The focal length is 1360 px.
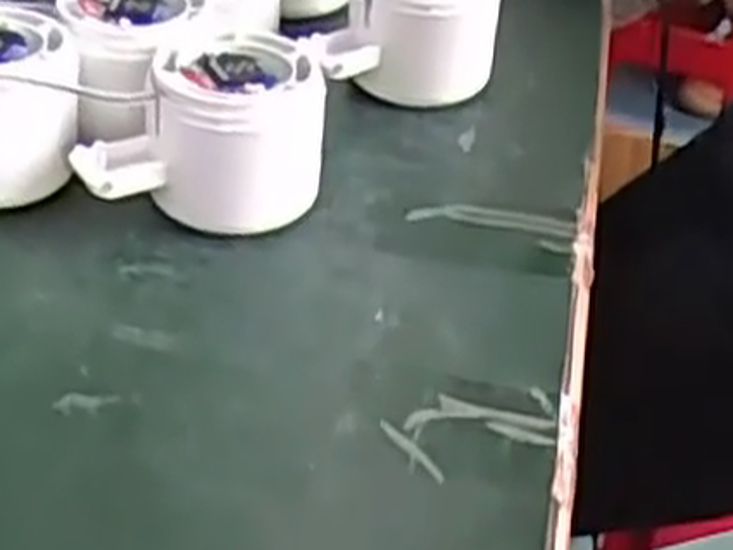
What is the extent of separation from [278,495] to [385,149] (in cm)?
19.3

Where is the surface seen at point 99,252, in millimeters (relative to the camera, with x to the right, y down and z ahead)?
(-86, -7, 437)

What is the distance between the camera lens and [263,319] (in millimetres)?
412

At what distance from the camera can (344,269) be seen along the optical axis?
0.433 meters

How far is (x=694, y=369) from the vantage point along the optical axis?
82.4cm

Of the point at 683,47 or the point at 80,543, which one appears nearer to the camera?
the point at 80,543

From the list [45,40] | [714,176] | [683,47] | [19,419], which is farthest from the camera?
[683,47]

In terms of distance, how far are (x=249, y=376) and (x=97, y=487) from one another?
59 mm

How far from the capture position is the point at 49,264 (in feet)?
1.413

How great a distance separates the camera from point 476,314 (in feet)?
1.375

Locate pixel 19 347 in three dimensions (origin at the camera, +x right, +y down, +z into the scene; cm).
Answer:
(-10.1, 2.1, 39.4)

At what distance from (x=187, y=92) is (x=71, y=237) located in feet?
0.205

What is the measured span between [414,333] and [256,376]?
0.051 meters

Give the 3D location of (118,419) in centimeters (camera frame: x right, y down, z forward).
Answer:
(-6.8, 4.0, 37.2)

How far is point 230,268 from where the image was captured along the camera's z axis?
438mm

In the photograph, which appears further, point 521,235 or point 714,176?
point 714,176

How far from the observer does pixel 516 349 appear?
0.407 meters

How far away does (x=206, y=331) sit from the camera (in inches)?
15.99

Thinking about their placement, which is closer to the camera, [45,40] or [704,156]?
[45,40]

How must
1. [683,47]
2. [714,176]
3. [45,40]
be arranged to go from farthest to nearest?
[683,47], [714,176], [45,40]

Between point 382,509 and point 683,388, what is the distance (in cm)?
51.2

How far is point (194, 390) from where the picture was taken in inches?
15.03
